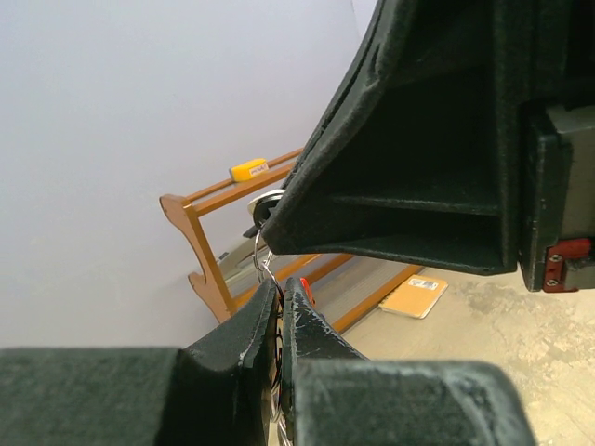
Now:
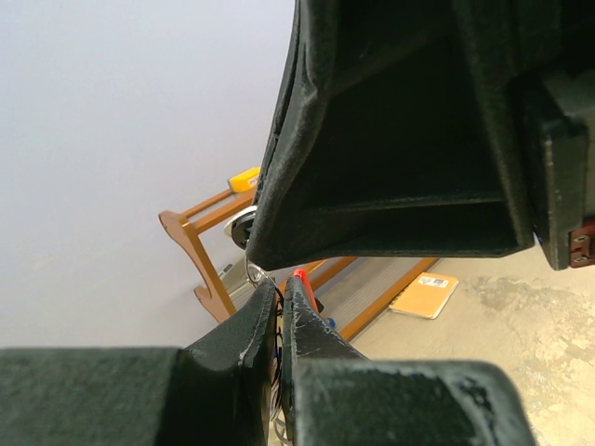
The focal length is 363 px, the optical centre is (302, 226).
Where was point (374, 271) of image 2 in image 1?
[365, 272]
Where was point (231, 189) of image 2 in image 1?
[232, 178]
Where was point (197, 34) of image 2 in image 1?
[208, 28]
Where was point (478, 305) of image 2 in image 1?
[465, 307]
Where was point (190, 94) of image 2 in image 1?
[197, 85]
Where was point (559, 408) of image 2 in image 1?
[538, 405]
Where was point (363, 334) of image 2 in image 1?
[352, 331]
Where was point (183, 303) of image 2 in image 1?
[176, 290]
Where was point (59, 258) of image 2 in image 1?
[56, 236]
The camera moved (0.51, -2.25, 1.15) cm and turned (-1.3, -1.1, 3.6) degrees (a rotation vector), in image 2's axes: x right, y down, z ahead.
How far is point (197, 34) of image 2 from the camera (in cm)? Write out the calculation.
Match in image 1: (208, 28)
Lens distortion: small
With the camera's turn undone = (208, 28) rotated by (1.3, 1.1, -3.6) degrees = (202, 24)
Disparity in y = 24 - 34 = -10 px
Pixels from centre = 24 - 226 = -202 px
Depth = (focal length * move down - pixels from centre * move ahead) / disparity = (363 * (-2.25) - (-202) * 1.15) / (-10) = (-816.75 - (-232.3)) / (-10) = -584.45 / (-10) = 58.4 cm
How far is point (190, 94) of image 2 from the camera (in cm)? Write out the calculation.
Match in image 1: (197, 85)
Lens distortion: small
With the camera's turn undone = (197, 85) rotated by (1.3, 1.1, -3.6) degrees = (195, 83)
Disparity in y = 83 - 94 = -11 px
Pixels from centre = 83 - 226 = -143 px
Depth = (focal length * move down - pixels from centre * move ahead) / disparity = (363 * (-2.25) - (-143) * 1.15) / (-11) = (-816.75 - (-164.45)) / (-11) = -652.3 / (-11) = 59.3 cm
